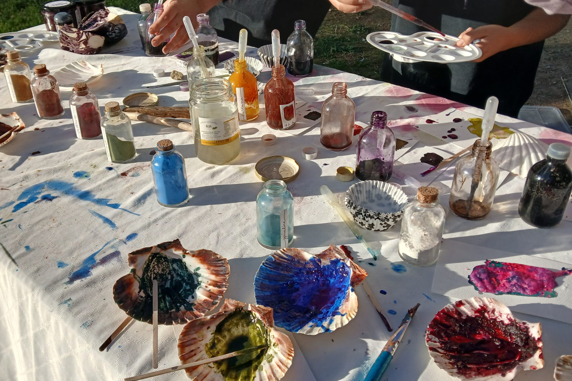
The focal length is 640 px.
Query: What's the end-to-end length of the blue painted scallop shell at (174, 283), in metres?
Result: 0.12 m
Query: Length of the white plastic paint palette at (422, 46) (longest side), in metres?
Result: 0.18 m
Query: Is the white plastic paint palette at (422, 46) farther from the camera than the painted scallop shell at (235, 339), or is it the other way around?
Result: the white plastic paint palette
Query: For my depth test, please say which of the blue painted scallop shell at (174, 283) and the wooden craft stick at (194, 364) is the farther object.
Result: the blue painted scallop shell
